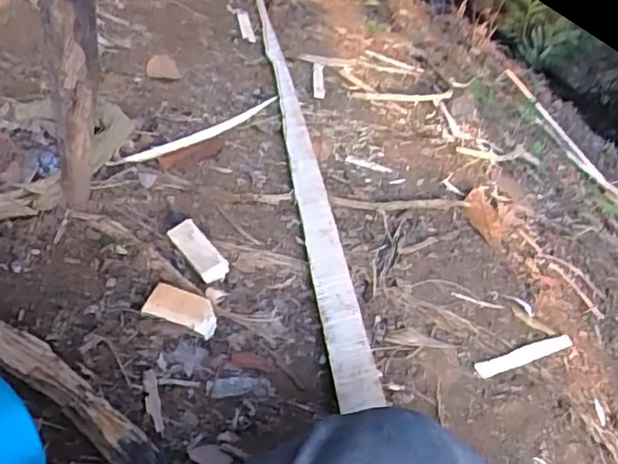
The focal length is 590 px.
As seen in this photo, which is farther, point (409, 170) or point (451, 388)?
point (409, 170)

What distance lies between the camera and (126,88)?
4.065 ft

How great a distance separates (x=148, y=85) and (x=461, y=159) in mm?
703

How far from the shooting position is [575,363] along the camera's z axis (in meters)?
0.84

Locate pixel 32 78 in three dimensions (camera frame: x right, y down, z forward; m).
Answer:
(-0.509, -0.282, 1.076)

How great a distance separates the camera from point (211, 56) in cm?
146.8

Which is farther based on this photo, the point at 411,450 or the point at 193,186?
the point at 193,186

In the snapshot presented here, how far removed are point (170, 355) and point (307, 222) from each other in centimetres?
32.5

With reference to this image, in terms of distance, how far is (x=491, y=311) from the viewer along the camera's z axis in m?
0.86

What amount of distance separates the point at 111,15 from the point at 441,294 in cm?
113.9

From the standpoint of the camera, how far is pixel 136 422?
2.010ft

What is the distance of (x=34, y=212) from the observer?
762mm

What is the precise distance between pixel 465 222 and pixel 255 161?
0.40m

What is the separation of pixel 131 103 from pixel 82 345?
0.63 meters

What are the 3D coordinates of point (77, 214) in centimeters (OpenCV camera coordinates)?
(-31.3, -2.4, 79.0)

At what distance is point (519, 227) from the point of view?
3.692 ft

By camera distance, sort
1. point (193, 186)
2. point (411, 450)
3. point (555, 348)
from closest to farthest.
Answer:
point (411, 450) < point (555, 348) < point (193, 186)

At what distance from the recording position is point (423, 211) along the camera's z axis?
3.374 feet

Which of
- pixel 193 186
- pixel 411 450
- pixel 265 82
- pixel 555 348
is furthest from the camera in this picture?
pixel 265 82

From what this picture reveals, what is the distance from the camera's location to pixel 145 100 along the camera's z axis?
3.881ft

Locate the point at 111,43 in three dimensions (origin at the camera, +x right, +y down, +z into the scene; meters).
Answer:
(-0.451, -0.428, 1.333)

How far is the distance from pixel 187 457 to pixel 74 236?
339 mm

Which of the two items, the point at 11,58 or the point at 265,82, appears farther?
the point at 265,82
